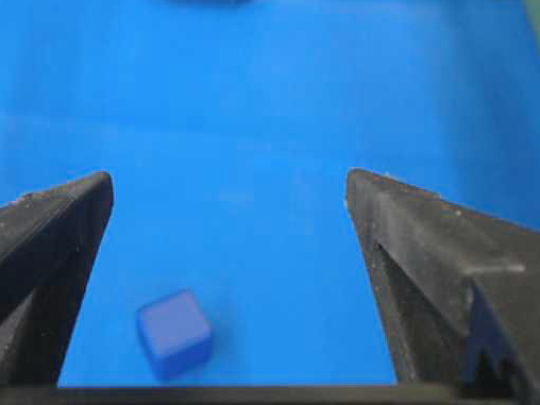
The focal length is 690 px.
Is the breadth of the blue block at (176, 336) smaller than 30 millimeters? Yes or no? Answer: no
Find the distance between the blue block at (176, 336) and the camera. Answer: Relative to the camera, the blue block at (176, 336) sits at a depth of 44.0 centimeters.
